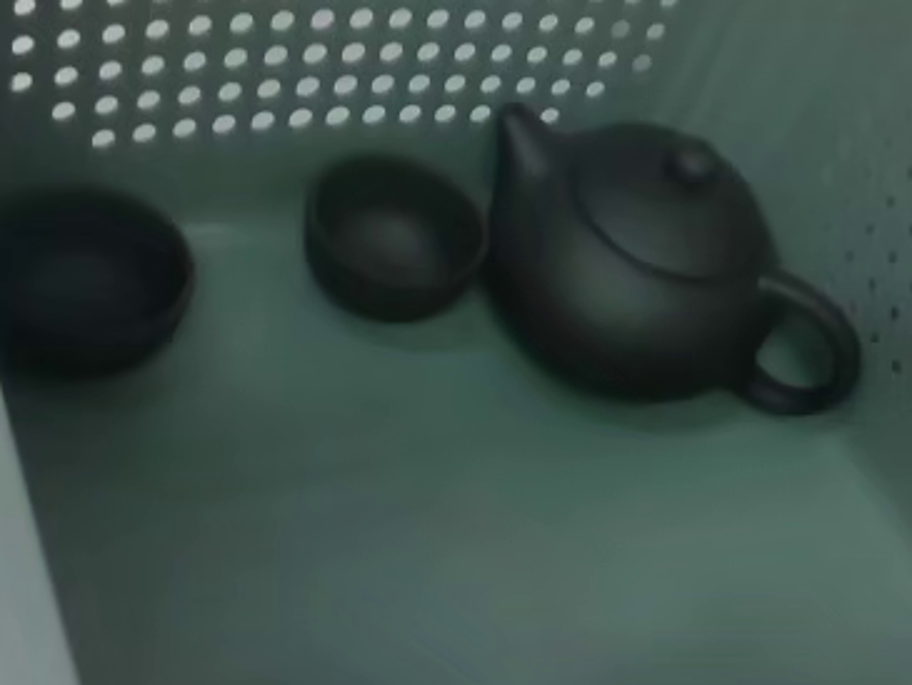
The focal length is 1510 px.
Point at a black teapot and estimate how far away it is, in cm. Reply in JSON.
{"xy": [633, 271], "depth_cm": 37.8}
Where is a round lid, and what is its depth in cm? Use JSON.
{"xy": [668, 201], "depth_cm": 38.3}
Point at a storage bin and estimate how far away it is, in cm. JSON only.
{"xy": [688, 683], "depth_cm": 36.1}
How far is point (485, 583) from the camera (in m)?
0.361
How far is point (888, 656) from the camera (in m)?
0.383
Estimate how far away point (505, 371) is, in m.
0.402
